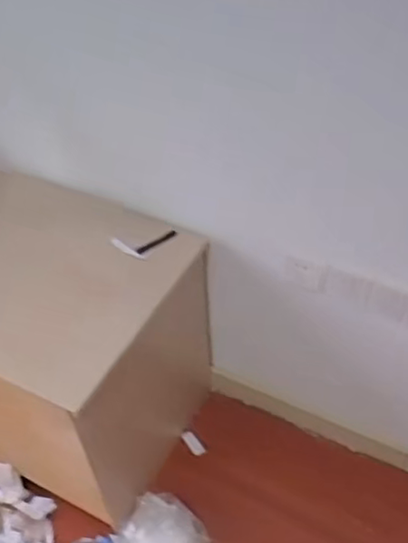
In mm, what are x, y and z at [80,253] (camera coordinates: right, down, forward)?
(-245, -35, 1266)

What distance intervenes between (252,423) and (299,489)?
0.202 meters

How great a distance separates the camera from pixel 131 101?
116.3 cm

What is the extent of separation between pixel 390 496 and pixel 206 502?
42.8 cm

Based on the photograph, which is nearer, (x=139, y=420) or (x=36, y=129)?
(x=36, y=129)

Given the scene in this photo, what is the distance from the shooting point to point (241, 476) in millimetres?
1528

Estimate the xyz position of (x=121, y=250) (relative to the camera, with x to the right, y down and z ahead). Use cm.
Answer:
(-16.4, -4.1, 126.7)

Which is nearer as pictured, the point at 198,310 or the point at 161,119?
the point at 161,119

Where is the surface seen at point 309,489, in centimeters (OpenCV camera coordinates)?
(25.2, 51.9, 151.4)

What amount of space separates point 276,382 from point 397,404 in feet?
0.945

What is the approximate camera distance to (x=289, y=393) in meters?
1.537

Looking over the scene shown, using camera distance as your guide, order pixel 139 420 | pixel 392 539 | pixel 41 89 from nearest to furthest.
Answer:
pixel 41 89
pixel 392 539
pixel 139 420

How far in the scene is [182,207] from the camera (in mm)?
1268

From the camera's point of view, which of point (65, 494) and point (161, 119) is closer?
point (161, 119)

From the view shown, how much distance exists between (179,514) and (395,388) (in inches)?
21.59

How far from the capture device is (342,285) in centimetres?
121.6

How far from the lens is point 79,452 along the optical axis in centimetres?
116.7

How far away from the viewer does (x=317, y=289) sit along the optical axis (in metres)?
1.263

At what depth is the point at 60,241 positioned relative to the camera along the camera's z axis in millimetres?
1287

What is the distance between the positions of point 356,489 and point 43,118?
1.091 metres

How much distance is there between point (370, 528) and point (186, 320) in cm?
62.8

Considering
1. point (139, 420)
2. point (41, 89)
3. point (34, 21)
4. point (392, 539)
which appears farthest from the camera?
point (139, 420)

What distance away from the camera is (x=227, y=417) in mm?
1630
